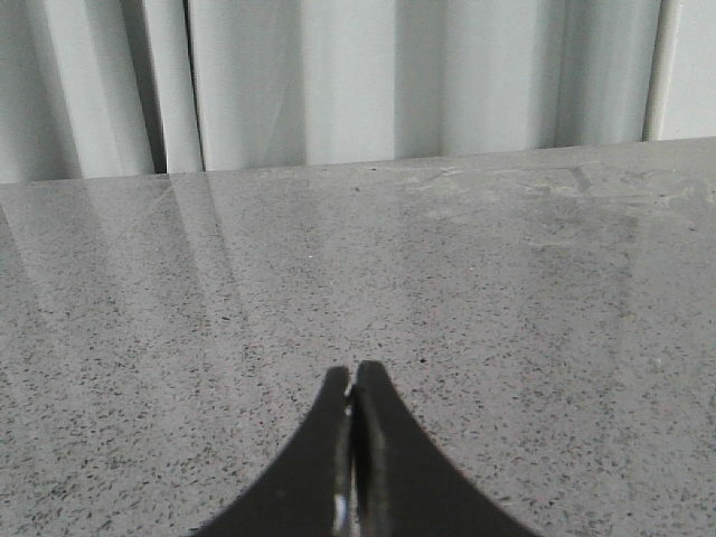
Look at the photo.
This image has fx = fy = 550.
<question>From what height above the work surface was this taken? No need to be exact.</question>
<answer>The camera is at 17 centimetres.</answer>
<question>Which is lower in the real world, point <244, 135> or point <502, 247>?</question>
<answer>It's point <502, 247>.</answer>
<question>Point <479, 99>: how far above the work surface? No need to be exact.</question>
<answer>Its height is 6 centimetres.</answer>
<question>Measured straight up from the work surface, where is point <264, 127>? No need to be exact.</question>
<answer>It's 5 centimetres up.</answer>
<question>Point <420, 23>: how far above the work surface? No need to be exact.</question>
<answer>It's 15 centimetres up.</answer>
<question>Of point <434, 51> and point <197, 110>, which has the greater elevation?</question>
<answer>Point <434, 51> is higher.</answer>
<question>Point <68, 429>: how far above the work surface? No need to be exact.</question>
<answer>It's 0 centimetres up.</answer>
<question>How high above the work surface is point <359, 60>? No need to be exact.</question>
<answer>It's 11 centimetres up.</answer>
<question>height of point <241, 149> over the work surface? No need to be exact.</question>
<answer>Its height is 2 centimetres.</answer>
